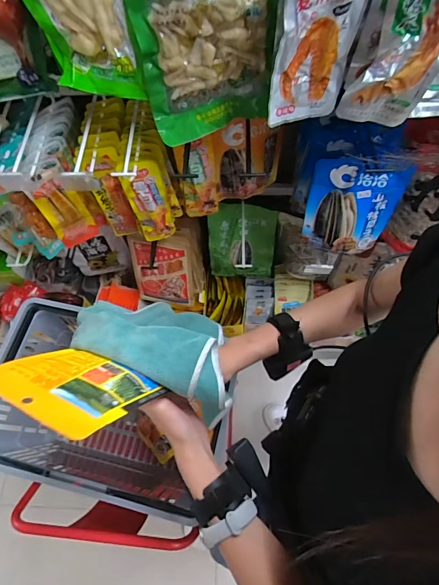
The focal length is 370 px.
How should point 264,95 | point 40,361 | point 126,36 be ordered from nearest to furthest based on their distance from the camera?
point 40,361, point 126,36, point 264,95

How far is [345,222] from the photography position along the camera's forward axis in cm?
68.4

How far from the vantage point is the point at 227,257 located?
1.06m

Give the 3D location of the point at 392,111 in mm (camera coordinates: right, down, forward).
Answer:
(207, -217, 440)

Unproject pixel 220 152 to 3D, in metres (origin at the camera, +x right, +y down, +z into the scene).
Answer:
(0.002, -0.269, 0.703)

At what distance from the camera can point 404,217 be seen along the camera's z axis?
75.0cm

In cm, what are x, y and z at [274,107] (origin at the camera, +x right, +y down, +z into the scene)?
(6.9, -23.1, 45.9)

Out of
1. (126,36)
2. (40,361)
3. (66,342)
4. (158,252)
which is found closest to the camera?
(40,361)

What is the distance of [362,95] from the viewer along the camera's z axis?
41.9 cm

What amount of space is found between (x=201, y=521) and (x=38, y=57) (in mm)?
650

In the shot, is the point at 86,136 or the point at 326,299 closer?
the point at 326,299

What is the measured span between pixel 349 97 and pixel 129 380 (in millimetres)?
402

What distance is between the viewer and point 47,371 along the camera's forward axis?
1.246 ft

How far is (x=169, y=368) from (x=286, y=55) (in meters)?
0.37

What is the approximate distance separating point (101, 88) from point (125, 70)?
0.04 metres

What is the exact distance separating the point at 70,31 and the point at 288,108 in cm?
29.5

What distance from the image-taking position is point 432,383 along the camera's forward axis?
9.45 inches

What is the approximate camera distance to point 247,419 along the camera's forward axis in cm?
161.9

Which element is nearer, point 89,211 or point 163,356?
point 163,356

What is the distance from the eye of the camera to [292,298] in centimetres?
122.9

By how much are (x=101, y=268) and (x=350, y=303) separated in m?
0.83

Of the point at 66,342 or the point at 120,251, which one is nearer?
the point at 66,342

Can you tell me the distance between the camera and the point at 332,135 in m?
0.62
